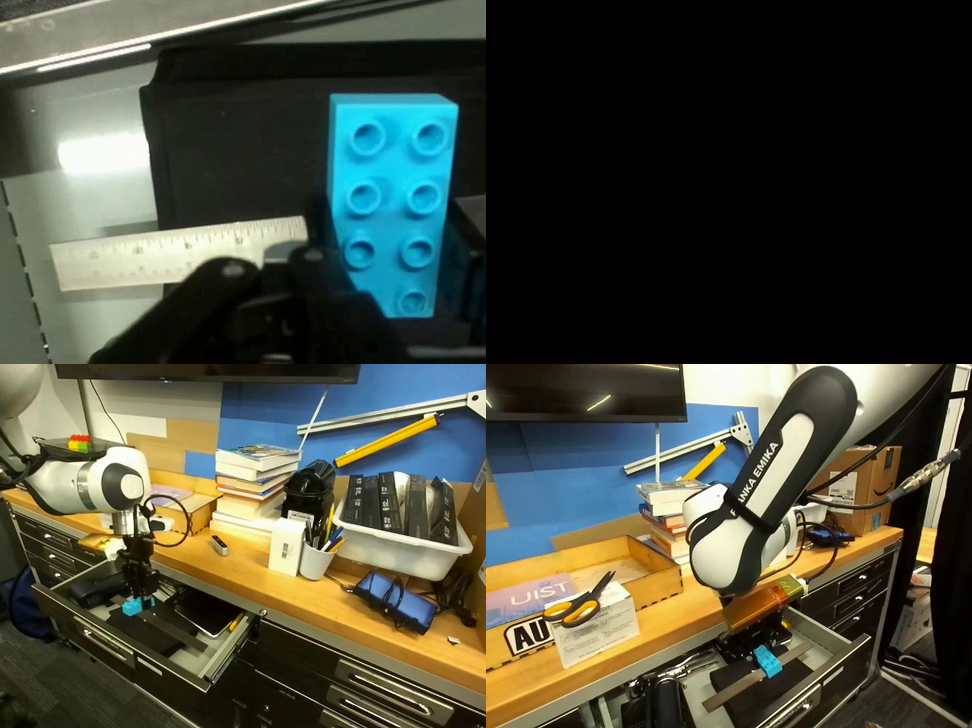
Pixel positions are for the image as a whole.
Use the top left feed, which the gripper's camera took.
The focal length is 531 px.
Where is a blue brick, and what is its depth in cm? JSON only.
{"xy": [390, 182], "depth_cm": 15.7}
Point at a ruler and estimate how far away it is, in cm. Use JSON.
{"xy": [177, 252], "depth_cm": 24.3}
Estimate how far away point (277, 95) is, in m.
0.25
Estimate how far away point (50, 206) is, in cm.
30.7
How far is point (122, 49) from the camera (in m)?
0.21
